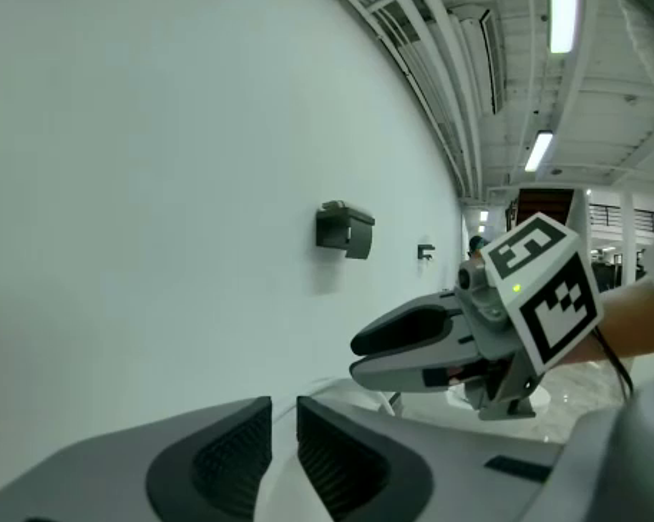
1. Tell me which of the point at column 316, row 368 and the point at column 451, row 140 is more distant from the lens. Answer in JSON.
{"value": "point at column 451, row 140"}
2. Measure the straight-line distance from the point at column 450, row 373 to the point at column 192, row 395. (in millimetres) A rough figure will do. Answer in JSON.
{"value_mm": 434}
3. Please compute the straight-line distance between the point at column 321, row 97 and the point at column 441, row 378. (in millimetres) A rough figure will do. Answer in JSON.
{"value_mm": 829}
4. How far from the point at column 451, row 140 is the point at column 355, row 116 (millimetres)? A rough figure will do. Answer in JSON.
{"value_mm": 2421}
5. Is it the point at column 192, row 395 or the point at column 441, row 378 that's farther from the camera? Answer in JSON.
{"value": "point at column 192, row 395"}
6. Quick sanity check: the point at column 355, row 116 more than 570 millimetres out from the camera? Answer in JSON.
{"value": true}
